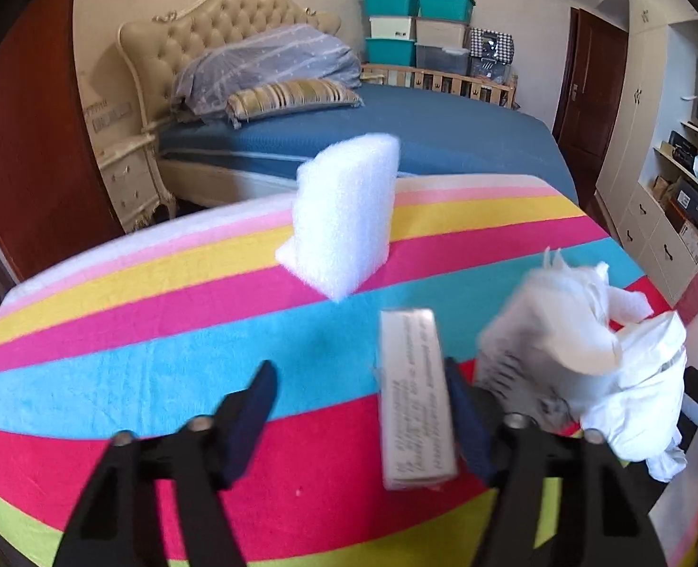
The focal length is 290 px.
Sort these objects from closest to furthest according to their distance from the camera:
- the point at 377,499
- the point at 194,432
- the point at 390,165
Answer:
the point at 194,432
the point at 377,499
the point at 390,165

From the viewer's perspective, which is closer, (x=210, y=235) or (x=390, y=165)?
(x=390, y=165)

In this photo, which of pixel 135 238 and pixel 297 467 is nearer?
pixel 297 467

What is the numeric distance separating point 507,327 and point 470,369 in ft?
0.152

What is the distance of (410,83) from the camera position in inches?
101.28

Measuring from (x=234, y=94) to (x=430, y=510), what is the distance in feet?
4.755

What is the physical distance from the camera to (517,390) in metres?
0.096

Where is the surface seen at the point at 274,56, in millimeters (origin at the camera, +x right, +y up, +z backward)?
(-426, 1257, -1211)

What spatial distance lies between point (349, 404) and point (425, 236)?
0.144m

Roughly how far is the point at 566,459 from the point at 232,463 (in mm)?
92

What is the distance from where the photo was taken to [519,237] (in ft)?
0.735

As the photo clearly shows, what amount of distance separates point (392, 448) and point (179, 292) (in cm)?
17.4

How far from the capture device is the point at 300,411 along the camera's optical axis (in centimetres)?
12.9

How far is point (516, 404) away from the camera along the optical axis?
0.317 feet

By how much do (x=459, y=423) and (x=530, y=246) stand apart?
195 mm

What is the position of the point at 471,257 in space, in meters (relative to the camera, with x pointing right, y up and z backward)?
(0.091, 0.020, -0.204)

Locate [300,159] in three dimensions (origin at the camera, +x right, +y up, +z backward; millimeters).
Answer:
(-162, 410, -899)

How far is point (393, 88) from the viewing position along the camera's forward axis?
1644mm

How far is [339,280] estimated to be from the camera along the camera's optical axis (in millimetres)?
170

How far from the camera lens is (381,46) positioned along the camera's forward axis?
2.431m

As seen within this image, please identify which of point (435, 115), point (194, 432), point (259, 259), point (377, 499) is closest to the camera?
point (194, 432)

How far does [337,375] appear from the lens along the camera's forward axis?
14.2cm

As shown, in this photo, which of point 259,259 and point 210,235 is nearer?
point 259,259
